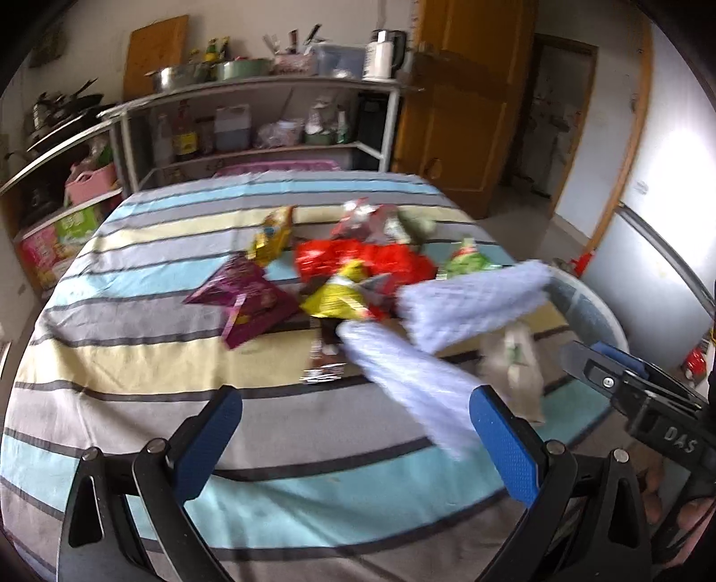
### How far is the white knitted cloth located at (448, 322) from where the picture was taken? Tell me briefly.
It's about 6.0 inches away.

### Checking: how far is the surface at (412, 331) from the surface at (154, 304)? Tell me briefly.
My estimate is 8.3 inches.

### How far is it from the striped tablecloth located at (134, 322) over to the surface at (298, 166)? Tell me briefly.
Around 41.7 inches, point to point.

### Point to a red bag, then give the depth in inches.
(386, 261), 7.4 inches

